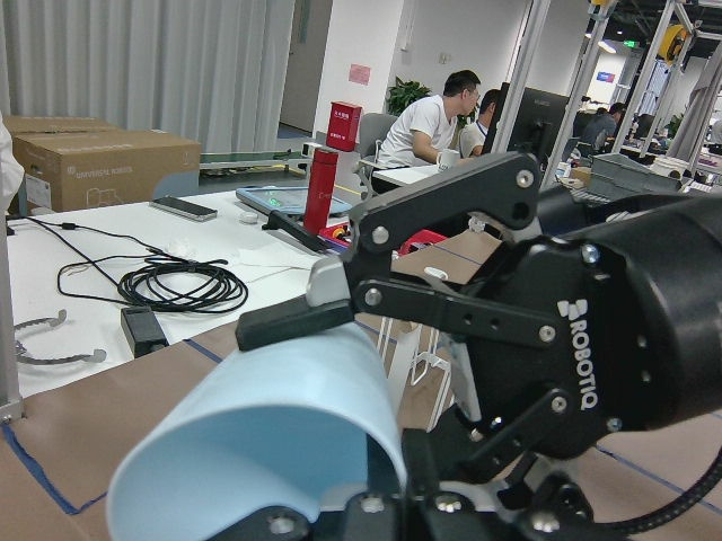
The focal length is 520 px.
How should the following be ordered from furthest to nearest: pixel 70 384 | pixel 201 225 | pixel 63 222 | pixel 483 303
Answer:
1. pixel 201 225
2. pixel 63 222
3. pixel 70 384
4. pixel 483 303

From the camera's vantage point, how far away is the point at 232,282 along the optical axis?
3.376 feet

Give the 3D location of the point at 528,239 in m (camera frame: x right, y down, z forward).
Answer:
(0.053, -0.010, 0.170)

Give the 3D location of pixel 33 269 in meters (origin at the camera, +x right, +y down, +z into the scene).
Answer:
(-0.592, 0.000, 0.927)

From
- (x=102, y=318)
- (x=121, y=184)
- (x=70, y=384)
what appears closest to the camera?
(x=70, y=384)

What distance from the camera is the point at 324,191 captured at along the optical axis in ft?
4.41

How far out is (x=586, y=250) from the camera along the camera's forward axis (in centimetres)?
16.8

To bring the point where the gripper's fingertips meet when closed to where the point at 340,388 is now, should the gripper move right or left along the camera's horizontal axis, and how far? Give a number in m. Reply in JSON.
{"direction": "left", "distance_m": 0.019}

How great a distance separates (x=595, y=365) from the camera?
17.4 cm

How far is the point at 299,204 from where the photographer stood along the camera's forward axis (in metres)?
1.48

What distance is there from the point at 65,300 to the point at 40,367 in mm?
192

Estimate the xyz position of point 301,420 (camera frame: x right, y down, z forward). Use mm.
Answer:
(-23, 53, 184)

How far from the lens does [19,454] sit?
470 millimetres

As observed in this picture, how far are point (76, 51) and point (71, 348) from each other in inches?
120.77

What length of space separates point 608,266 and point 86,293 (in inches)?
35.98

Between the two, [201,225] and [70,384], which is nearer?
[70,384]

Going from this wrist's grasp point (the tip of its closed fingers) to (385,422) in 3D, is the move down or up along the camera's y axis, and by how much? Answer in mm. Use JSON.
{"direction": "up", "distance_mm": 19}

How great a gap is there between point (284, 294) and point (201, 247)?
26.4 cm

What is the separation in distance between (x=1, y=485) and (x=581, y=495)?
1.559 feet

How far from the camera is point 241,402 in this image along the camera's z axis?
0.12 meters

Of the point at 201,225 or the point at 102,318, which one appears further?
the point at 201,225

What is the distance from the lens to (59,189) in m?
2.49

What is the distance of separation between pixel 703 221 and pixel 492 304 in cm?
7.5

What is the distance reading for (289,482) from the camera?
0.596 feet

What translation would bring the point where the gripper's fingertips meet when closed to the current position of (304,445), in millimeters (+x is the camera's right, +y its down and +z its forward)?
(-33, 3, 23)

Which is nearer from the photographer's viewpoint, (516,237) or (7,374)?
(516,237)

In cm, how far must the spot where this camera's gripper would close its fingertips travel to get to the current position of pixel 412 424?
48.2
